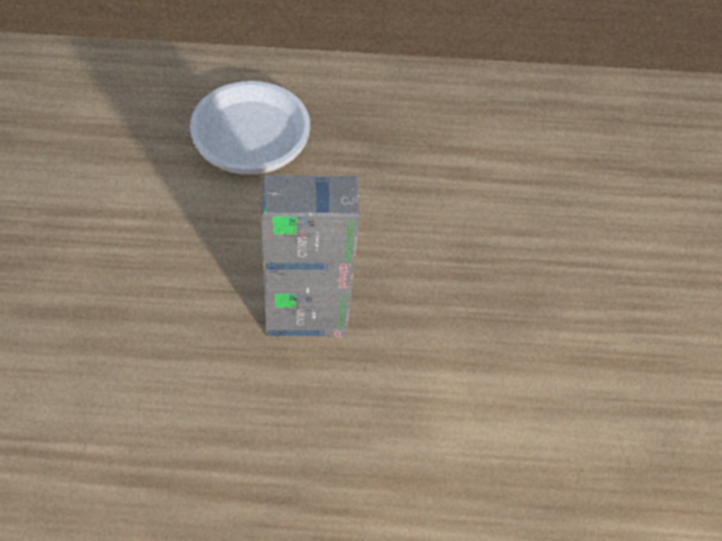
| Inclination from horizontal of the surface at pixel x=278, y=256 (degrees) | 90 |
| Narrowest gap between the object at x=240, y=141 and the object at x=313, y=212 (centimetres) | 6.8 |
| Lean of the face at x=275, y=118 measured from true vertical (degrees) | 90 |
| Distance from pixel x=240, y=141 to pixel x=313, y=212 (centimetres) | 14.2 |
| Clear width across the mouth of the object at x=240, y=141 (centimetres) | 5.4 |
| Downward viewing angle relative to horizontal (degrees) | 56 |
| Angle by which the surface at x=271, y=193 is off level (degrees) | 0 |
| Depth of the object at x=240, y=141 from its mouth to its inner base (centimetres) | 0.8 |
